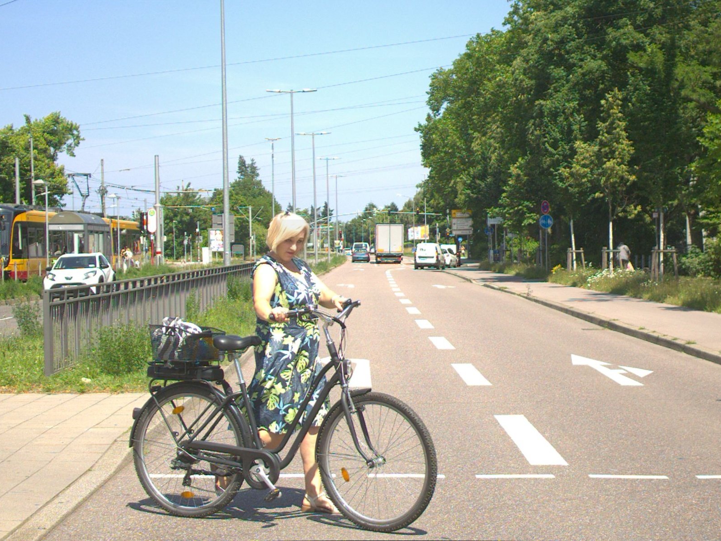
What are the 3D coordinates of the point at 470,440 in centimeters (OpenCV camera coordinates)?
(85, 130, 1187)

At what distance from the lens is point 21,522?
820 cm

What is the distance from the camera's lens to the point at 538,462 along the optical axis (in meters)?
10.7

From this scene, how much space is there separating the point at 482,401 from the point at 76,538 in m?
7.57

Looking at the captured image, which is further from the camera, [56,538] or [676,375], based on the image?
[676,375]

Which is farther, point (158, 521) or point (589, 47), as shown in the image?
point (589, 47)

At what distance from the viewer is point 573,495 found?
30.5 ft

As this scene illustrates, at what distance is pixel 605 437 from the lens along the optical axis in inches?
475

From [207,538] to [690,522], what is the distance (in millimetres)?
2704

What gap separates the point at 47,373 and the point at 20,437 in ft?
13.6

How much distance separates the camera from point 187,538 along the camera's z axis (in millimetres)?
8013

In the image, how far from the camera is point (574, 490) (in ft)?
31.1

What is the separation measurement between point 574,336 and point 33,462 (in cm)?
1699

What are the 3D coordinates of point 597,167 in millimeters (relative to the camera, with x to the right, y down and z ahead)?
(7669, -3302, 49928)

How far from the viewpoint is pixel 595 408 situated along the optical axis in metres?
14.3

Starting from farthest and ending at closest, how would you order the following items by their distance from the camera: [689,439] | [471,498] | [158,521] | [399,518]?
[689,439]
[471,498]
[158,521]
[399,518]

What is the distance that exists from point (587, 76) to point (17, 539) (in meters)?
53.2

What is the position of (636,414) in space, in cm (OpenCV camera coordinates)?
(248, 129, 1386)

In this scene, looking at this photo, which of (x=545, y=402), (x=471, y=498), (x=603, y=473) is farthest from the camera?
(x=545, y=402)

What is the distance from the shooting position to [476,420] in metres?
13.3

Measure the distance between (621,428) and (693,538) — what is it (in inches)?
183

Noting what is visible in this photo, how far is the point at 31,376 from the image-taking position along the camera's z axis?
15.4 meters

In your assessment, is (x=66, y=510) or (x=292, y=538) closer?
(x=292, y=538)
